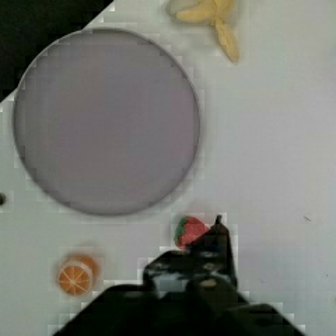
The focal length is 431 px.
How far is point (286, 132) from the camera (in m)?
0.59
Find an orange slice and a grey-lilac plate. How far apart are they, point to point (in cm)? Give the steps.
Orange slice: pixel (76, 275), depth ≈ 56.5 cm
Grey-lilac plate: pixel (106, 121), depth ≈ 56.4 cm
Difference across the image ≈ 20.5 cm
Depth difference = 56.5 − 56.4 = 0.1 cm
Straight-line distance = √(difference across the image² + depth difference²) = √(20.5² + 0.1²) = 20.5 cm
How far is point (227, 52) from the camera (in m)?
0.58
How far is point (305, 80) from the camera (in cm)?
58.8
